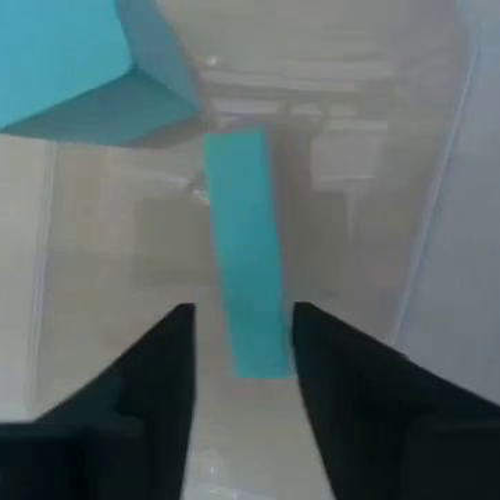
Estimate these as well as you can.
Stitching this image onto the left end of a panorama, would the chunkier teal block at (61, 68) sit nearer the stitch line than the far edge?
no
Sorting the chunkier teal block at (61, 68) and the slim teal block at (243, 250) by pixel x in ascending order, which comes first, the slim teal block at (243, 250) or the chunkier teal block at (61, 68)?
the chunkier teal block
In a camera coordinate system whose z axis points into the scene, would the chunkier teal block at (61, 68) sit at a higher z than the slim teal block at (243, 250)?
no
